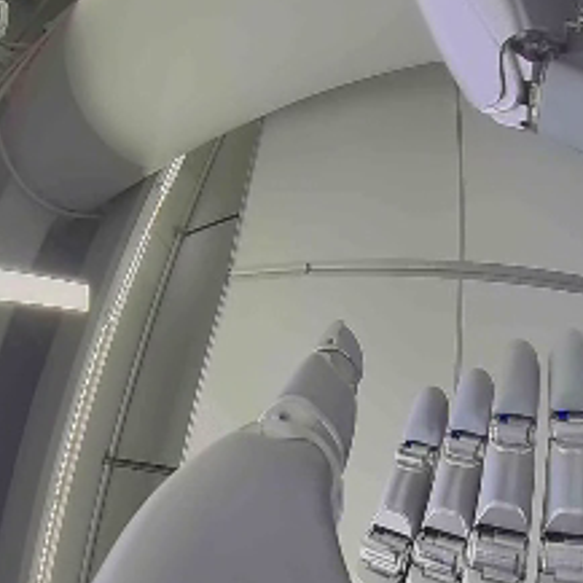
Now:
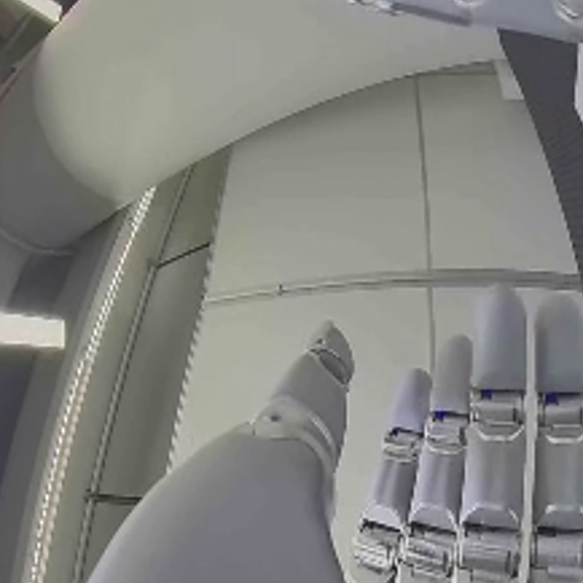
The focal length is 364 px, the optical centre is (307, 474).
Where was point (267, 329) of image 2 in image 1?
[293, 307]
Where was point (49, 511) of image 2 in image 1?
[67, 471]
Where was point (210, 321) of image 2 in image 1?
[235, 294]
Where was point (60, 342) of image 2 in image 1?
[84, 306]
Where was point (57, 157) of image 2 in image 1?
[87, 120]
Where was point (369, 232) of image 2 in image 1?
[401, 217]
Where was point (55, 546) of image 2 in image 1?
[71, 507]
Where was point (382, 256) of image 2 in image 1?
[414, 243]
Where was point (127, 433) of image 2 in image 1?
[147, 400]
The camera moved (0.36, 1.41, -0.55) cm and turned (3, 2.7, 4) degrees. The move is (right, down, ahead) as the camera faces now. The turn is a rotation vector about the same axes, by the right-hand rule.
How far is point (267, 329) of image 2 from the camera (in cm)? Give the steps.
In image 1: (293, 307)
Lens distortion: too large to triangulate
Depth: about 115.9 cm
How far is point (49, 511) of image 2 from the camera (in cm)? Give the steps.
In image 1: (67, 471)
Lens distortion: too large to triangulate
Depth: about 142.0 cm
